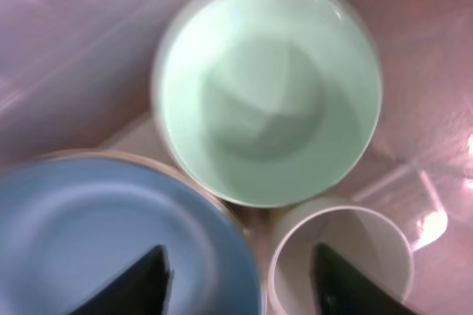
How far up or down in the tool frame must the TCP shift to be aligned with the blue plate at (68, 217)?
down 5.2 cm
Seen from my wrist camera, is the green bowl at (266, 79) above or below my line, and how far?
up 3.4 cm
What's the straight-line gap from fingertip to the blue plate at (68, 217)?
15.9 cm
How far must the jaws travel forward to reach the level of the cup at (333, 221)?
11.8 cm
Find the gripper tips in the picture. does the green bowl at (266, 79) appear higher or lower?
higher
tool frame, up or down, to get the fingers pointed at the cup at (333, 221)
down
